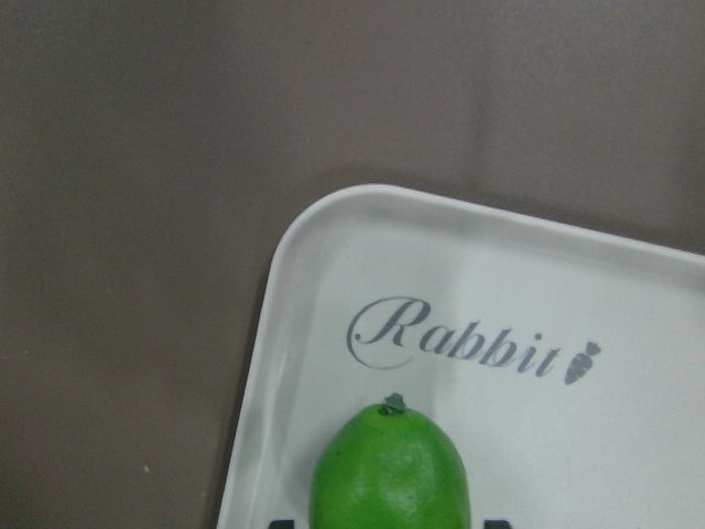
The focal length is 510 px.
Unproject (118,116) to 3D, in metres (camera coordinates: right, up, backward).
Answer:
(-0.081, 0.052, -0.176)

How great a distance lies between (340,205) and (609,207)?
0.09 m

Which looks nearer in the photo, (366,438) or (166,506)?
(366,438)

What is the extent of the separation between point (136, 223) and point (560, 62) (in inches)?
6.14

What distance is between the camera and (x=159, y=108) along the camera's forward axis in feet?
0.58

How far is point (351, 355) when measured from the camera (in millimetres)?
182

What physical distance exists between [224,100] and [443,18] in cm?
7.9

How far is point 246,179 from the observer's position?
0.583 ft

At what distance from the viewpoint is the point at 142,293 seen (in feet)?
0.60

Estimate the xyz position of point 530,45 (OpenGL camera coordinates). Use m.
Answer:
(0.060, 0.075, -0.173)

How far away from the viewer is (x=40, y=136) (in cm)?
17.7

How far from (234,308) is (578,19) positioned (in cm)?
15.4

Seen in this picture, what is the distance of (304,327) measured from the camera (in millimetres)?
181

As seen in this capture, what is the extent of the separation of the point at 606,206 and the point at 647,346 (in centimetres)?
5.2

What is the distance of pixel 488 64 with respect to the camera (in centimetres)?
17.4

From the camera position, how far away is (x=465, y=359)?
0.596 ft

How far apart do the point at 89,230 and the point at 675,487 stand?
0.752 feet

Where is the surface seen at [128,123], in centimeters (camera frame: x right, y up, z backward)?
(-7.7, 4.9, -17.6)

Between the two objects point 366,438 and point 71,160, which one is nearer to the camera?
point 366,438

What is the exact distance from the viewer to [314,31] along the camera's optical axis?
0.566ft

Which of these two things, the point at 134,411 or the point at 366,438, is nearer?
the point at 366,438
